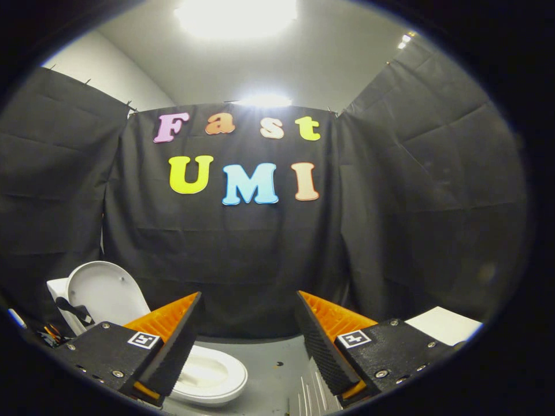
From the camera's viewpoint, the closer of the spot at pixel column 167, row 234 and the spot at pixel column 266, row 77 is the spot at pixel column 167, row 234.
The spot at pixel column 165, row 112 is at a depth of one hundred twenty-one centimetres.
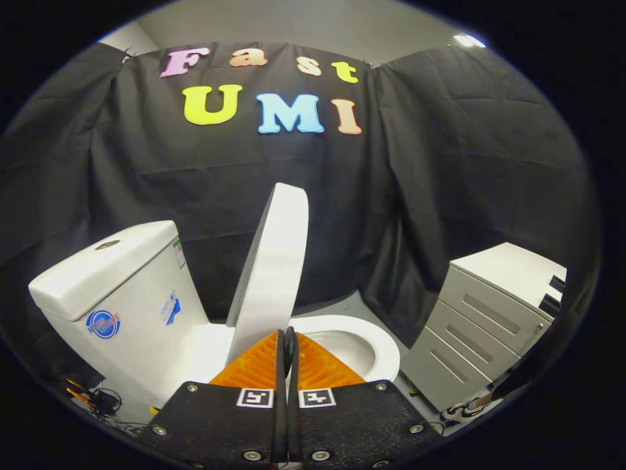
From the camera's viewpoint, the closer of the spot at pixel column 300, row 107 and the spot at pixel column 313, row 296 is the spot at pixel column 300, row 107.
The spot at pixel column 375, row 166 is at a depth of one hundred twenty-two centimetres.
